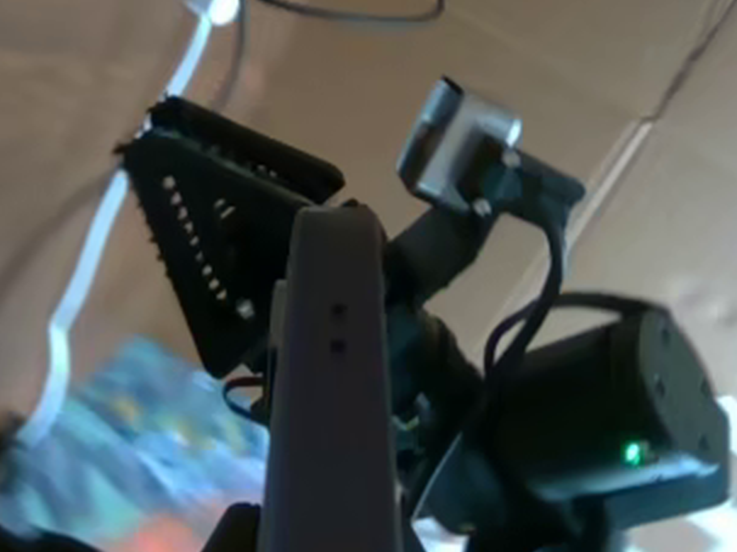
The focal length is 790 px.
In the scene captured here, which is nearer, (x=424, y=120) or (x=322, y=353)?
(x=322, y=353)

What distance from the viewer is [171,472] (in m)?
1.183

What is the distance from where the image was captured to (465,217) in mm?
278

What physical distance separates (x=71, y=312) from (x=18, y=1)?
405 millimetres

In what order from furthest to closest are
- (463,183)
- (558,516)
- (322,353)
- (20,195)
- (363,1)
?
(363,1)
(20,195)
(558,516)
(463,183)
(322,353)

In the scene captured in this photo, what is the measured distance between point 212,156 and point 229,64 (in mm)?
583

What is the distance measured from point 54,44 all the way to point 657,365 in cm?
34.7

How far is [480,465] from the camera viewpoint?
1.028 ft

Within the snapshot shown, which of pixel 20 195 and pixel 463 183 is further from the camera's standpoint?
pixel 20 195

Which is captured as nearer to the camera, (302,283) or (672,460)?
(302,283)

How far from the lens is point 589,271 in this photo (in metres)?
1.043

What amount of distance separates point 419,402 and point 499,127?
104 millimetres

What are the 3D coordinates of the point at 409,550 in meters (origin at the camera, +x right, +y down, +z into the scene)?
(0.004, 0.027, 0.078)

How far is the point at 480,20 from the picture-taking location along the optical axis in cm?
98.2

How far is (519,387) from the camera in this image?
0.984ft

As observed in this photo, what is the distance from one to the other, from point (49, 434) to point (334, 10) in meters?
0.754

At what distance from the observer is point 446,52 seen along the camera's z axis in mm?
994

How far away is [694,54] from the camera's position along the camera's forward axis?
0.967 meters

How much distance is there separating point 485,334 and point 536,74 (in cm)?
34.0

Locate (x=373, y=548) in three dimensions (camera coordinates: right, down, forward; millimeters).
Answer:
(0, 24, 70)

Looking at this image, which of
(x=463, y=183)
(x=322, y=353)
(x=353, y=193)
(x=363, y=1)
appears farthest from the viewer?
(x=353, y=193)

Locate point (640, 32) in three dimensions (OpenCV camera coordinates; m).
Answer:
(0.321, -0.289, 0.967)

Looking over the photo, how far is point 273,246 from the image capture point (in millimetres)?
257
